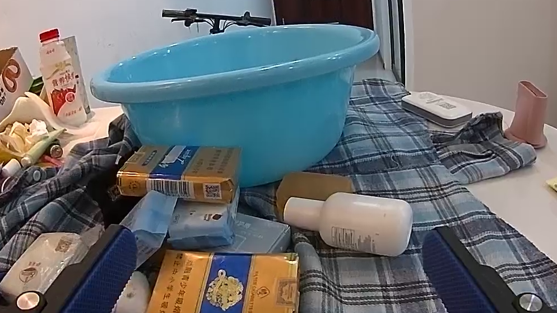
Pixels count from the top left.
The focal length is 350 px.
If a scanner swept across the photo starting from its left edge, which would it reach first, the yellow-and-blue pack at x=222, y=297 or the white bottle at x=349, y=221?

The yellow-and-blue pack.

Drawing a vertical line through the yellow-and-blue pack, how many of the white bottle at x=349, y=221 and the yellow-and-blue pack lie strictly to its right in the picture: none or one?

One.

